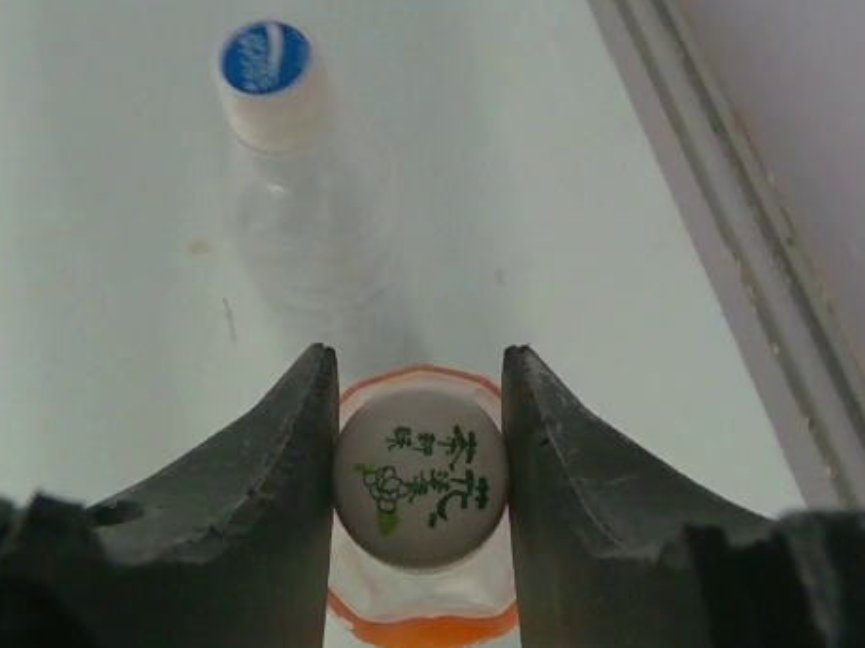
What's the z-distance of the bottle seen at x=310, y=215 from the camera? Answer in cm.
25.5 cm.
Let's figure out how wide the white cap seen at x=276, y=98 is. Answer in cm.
2.9 cm.
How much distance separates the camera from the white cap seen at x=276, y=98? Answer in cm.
21.2 cm.
